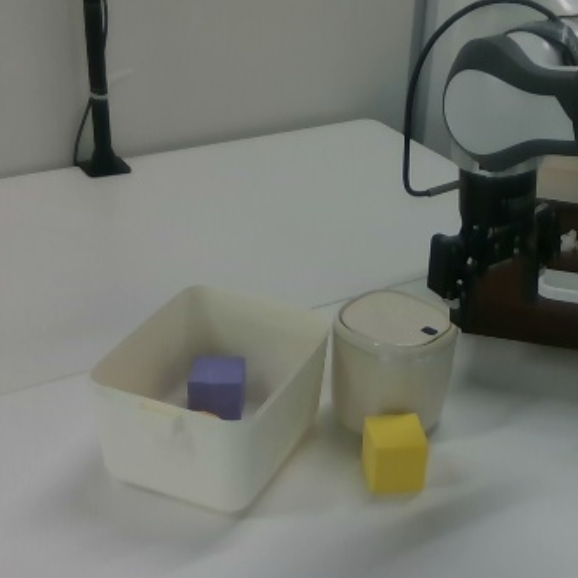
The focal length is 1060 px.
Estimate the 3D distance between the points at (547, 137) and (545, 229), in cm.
29.1
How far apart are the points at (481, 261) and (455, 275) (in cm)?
3.6
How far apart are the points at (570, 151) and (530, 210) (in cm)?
22.4
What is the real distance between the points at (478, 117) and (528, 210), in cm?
20.8
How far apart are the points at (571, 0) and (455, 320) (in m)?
0.328
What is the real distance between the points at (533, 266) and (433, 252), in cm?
12.4
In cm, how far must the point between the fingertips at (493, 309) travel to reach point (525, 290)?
4.4
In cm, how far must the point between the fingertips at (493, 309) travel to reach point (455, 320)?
5.5
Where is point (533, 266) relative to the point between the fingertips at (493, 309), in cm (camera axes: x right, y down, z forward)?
4.0, -4.4, -0.8
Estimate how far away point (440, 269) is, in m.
1.012
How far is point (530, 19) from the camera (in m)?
0.872
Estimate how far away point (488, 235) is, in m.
1.018
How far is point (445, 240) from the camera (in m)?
1.000
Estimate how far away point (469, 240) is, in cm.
101.0
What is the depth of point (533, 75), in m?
0.771
